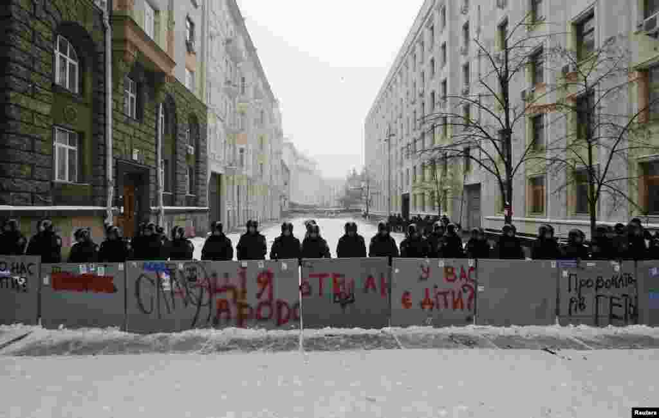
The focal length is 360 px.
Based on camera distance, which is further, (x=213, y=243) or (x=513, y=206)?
(x=513, y=206)

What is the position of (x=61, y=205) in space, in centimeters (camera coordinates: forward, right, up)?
(1054, -787, 10)

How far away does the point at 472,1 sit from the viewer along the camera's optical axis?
26.0 meters

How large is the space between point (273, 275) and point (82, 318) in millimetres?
3037

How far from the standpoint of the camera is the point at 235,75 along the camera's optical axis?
3197 cm

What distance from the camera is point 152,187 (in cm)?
1634

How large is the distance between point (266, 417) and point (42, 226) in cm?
571

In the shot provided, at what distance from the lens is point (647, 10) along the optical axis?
40.5ft

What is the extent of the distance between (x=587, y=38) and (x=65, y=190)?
67.6 feet

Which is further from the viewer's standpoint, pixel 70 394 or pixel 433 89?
pixel 433 89

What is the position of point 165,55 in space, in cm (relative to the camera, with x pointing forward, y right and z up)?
(1572, -717, 672)

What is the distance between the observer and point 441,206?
3122 centimetres

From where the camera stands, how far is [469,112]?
26750mm

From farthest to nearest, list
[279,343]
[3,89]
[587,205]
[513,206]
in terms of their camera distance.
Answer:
1. [513,206]
2. [587,205]
3. [3,89]
4. [279,343]

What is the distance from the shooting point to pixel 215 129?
87.7 feet

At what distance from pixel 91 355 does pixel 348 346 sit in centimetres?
342

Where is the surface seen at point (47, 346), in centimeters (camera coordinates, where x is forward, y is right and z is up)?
(505, -397, -194)

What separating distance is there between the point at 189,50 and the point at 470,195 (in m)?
21.6

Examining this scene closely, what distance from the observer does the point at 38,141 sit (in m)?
9.45

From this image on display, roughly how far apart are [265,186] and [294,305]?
4339 cm

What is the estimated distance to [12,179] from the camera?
8594mm

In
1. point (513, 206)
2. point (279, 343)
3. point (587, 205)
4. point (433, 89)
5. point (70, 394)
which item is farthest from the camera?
point (433, 89)

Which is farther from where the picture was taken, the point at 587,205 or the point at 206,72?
the point at 206,72
